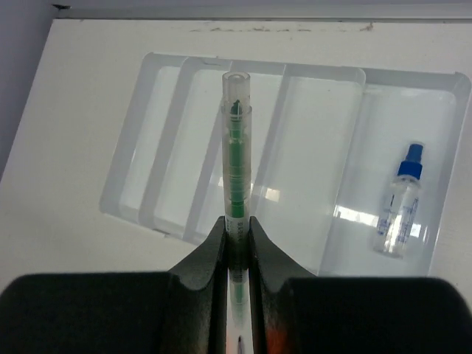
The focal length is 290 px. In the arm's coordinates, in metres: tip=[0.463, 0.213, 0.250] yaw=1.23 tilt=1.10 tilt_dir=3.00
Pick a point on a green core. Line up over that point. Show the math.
Green core: at (236, 147)
Where the gripper would land: (307, 227)
Gap right in the image ≈ 0.021 m (as if seen from straight overhead; perspective puts the point's pixel left of the landing spot)
Gap up in the image ≈ 0.018 m
Image right, in the arm's axes = (cos(yaw), sin(yaw)) = (cos(1.23), sin(1.23)) = (0.334, 0.942)
Image up, in the arm's axes = (-sin(yaw), cos(yaw)) = (-0.942, 0.334)
Move = gap right * image right + gap up * image up = 0.021 * (0.334, 0.942) + 0.018 * (-0.942, 0.334) = (-0.010, 0.026) m
Target = tip + move = (0.463, 0.213) + (-0.010, 0.026) = (0.453, 0.239) m
Length of the move = sqrt((-0.010)^2 + 0.026^2) = 0.028 m
Lined up before moving (within 0.02 m)? 0.028 >= 0.02, so no
